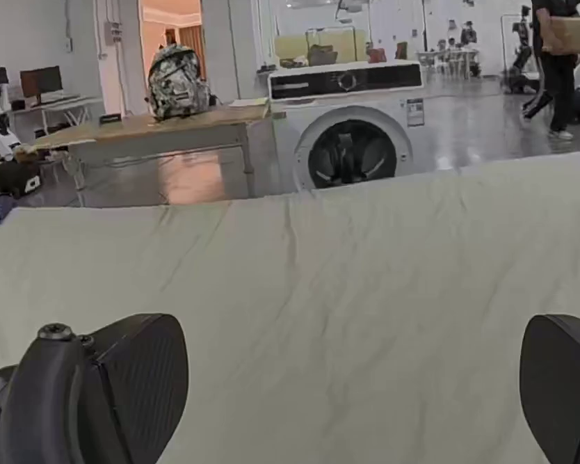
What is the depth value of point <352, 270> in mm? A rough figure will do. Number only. 613
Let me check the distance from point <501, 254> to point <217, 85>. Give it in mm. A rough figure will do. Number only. 6208
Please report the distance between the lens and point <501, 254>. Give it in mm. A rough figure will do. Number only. 562
